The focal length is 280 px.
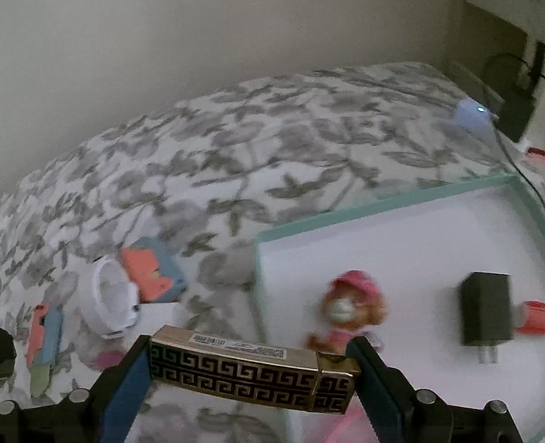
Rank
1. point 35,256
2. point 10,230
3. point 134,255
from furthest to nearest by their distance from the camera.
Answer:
point 10,230
point 35,256
point 134,255

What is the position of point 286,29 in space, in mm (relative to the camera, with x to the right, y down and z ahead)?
(32, -349, 422)

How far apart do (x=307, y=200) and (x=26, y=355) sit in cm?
34.3

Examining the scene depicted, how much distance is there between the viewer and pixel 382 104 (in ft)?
1.18

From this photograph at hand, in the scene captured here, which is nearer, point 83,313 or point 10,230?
point 83,313

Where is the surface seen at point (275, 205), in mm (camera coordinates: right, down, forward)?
(3, -15, 274)

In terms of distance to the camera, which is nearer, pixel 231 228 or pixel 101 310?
pixel 101 310

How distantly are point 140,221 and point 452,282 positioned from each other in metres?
0.31

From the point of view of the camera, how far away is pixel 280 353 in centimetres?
9.8

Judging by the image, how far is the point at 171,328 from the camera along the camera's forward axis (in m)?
0.10

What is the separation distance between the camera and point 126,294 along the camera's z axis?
19.7 cm

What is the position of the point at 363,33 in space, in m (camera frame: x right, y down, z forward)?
(0.180, -0.369, 0.438)

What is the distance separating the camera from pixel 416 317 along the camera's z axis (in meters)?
0.19

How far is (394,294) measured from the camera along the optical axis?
202 mm

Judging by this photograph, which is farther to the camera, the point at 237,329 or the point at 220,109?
the point at 220,109

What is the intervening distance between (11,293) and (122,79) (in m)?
0.41

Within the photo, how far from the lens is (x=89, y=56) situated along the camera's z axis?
1.201 ft

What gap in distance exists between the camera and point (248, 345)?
0.10 meters

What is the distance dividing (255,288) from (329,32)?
1.565 feet

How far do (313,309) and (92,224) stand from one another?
0.28 meters

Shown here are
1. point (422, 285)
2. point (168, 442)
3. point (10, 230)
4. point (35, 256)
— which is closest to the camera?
point (168, 442)

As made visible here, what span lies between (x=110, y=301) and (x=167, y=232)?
9.6 centimetres

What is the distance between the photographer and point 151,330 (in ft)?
0.61
